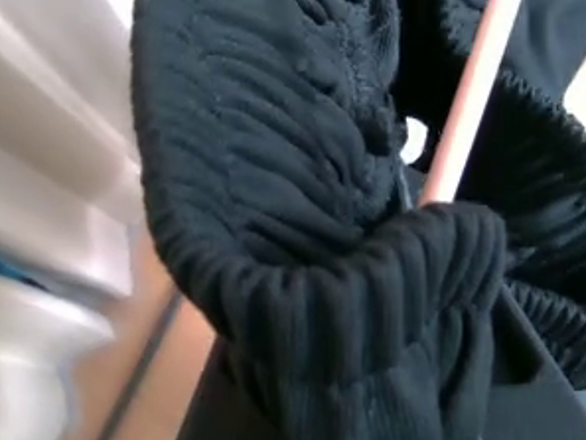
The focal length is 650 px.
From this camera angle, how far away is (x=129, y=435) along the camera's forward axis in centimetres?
123.1

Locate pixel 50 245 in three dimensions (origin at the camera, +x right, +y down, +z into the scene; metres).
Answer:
(-0.370, 0.039, 0.990)

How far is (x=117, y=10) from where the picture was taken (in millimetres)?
924

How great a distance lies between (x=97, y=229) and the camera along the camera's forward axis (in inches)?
45.26

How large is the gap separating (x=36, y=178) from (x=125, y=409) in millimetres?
528

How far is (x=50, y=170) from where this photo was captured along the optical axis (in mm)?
966

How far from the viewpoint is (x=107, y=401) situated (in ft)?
4.129

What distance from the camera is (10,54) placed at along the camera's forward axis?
78.4 centimetres

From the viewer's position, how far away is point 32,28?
803mm

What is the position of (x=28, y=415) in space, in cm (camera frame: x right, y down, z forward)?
(-46.4, 34.3, 113.4)

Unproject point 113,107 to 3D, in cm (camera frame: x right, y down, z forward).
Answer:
(-28.6, -18.0, 103.2)

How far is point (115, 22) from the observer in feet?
3.069

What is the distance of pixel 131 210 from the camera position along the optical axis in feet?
4.050

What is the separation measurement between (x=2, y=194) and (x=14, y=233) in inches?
2.50

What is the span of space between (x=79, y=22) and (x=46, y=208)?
28.2 cm
